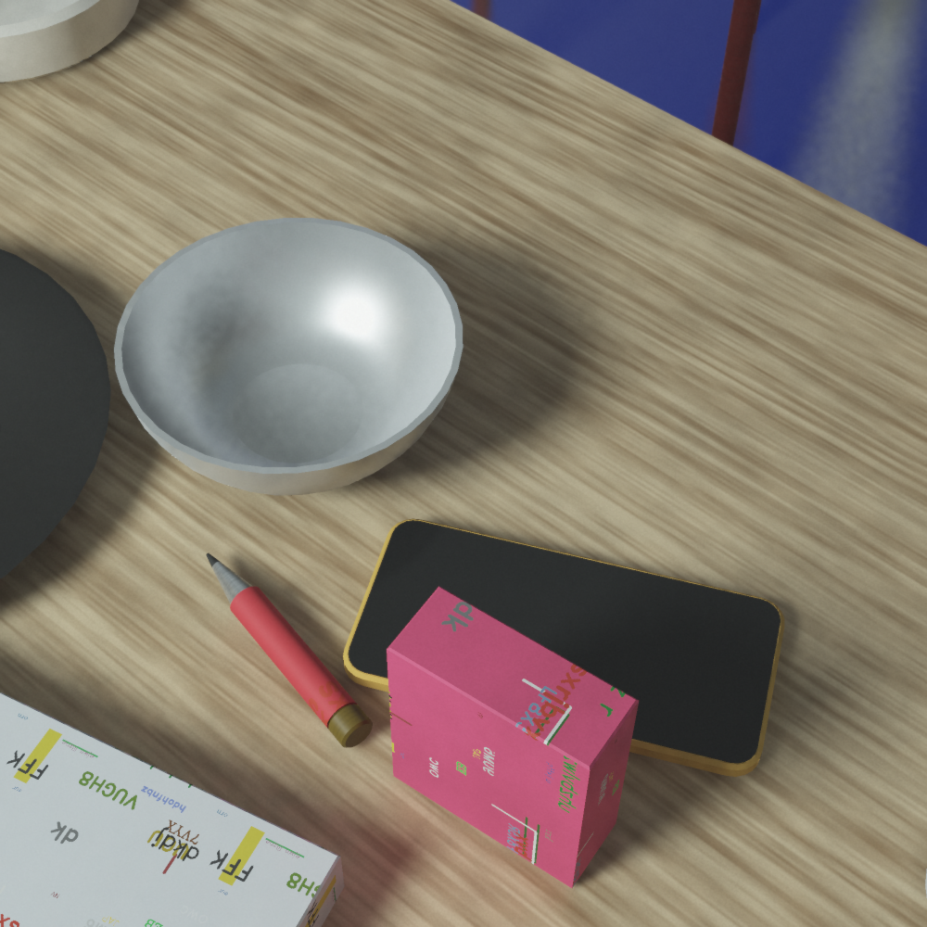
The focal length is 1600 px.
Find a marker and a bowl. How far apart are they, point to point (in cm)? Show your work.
Marker: pixel (294, 658), depth ≈ 60.0 cm
Bowl: pixel (289, 353), depth ≈ 70.8 cm
Gap in the image plane ≈ 12.3 cm
Depth gap = 70.8 - 60.0 = 10.8 cm
Straight-line distance = √(gap in the image plane² + depth gap²) = √(12.3² + 10.8²) = 16.4 cm
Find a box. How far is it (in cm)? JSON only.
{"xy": [508, 734], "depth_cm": 50.6}
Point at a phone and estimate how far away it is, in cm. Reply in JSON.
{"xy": [601, 626], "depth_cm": 61.7}
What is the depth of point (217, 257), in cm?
69.2
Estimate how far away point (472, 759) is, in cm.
53.5
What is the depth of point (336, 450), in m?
0.675
